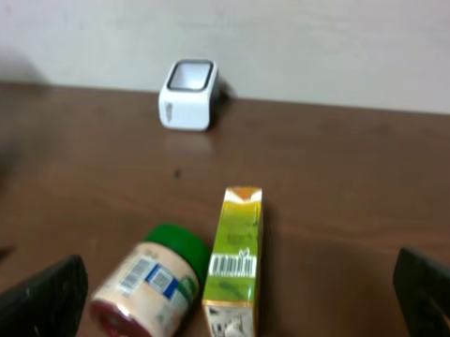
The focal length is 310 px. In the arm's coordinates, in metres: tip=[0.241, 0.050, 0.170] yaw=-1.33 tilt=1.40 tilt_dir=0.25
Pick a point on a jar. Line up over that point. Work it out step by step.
Jar: pixel (149, 280)
Where the gripper would land: below the image
Error right in the image ≈ -0.067 m
Error up in the image ≈ 0.074 m
Image right, in the arm's axes = (cos(yaw), sin(yaw)) = (cos(-1.33), sin(-1.33)) = (0.238, -0.971)
Image up, in the arm's axes = (-sin(yaw), cos(yaw)) = (0.971, 0.238)
Move = error right × image right + error up × image up = -0.067 × (0.238, -0.971) + 0.074 × (0.971, 0.238) = (0.056, 0.083) m
Goal = tip + move = (0.241, 0.050) + (0.056, 0.083) = (0.297, 0.133) m
Length of the move = √(0.056² + 0.083²) = 0.100 m
Lined up already (within 0.02 m)? 0.100 ≥ 0.02, so no
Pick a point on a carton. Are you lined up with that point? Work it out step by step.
Carton: pixel (235, 257)
Where the gripper would land: below the image
Error right in the image ≈ -0.006 m
Error up in the image ≈ 0.102 m
Image right, in the arm's axes = (cos(yaw), sin(yaw)) = (cos(-1.33), sin(-1.33)) = (0.238, -0.971)
Image up, in the arm's axes = (-sin(yaw), cos(yaw)) = (0.971, 0.238)
Move = error right × image right + error up × image up = -0.006 × (0.238, -0.971) + 0.102 × (0.971, 0.238) = (0.098, 0.030) m
Goal = tip + move = (0.241, 0.050) + (0.098, 0.030) = (0.339, 0.080) m
Length of the move = √(0.098² + 0.030²) = 0.102 m
Lined up (within 0.02 m)? 0.102 ≥ 0.02, so no
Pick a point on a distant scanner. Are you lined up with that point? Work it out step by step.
Distant scanner: pixel (188, 94)
Where the gripper would land: below the image
Error right in the image ≈ -0.084 m
Error up in the image ≈ 0.415 m
Image right, in the arm's axes = (cos(yaw), sin(yaw)) = (cos(-1.33), sin(-1.33)) = (0.238, -0.971)
Image up, in the arm's axes = (-sin(yaw), cos(yaw)) = (0.971, 0.238)
Move = error right × image right + error up × image up = -0.084 × (0.238, -0.971) + 0.415 × (0.971, 0.238) = (0.383, 0.180) m
Goal = tip + move = (0.241, 0.050) + (0.383, 0.180) = (0.624, 0.230) m
Length of the move = √(0.383² + 0.180²) = 0.423 m
Lined up (within 0.02 m)? 0.423 ≥ 0.02, so no
